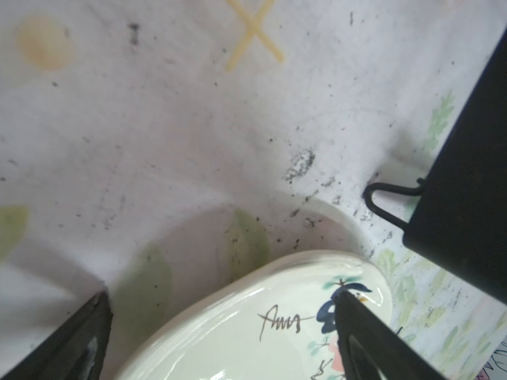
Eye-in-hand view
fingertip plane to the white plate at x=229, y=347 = 1.3 centimetres.
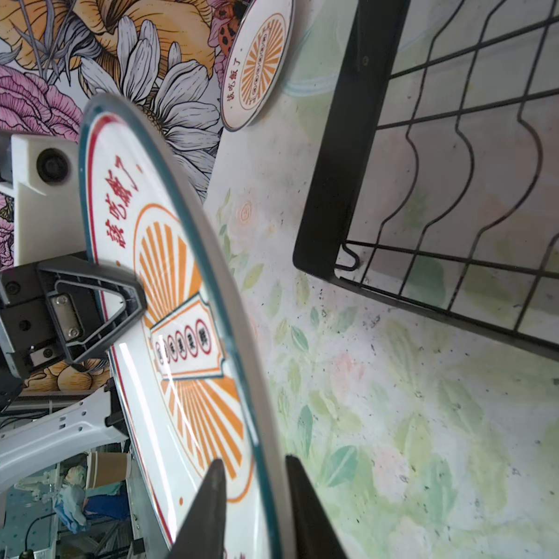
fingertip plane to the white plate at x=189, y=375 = 4.2 centimetres.
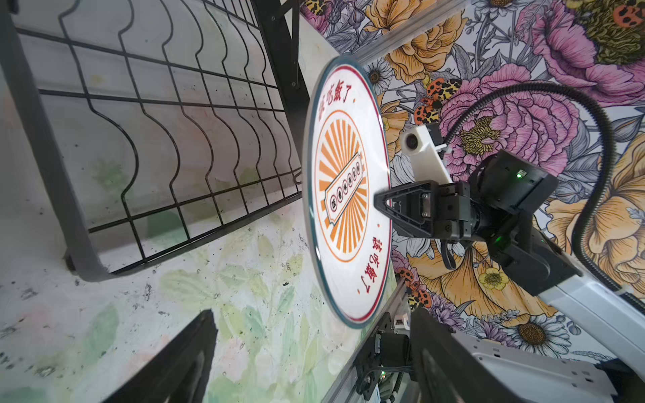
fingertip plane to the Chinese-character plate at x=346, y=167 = 12.4 centimetres.
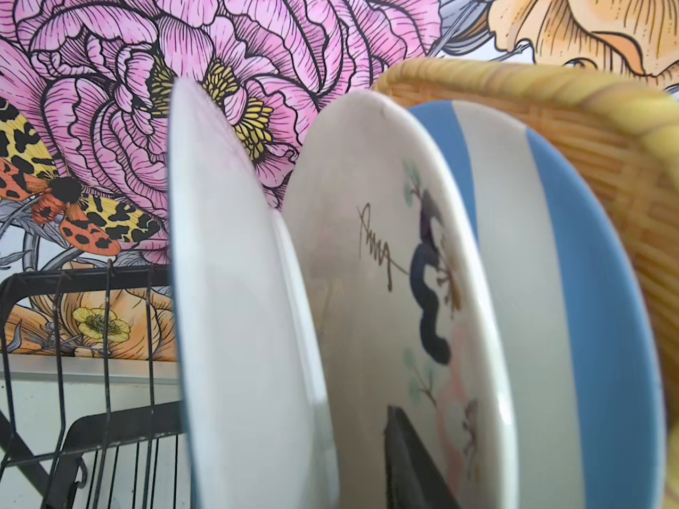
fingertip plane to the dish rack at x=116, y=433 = 15.5 centimetres.
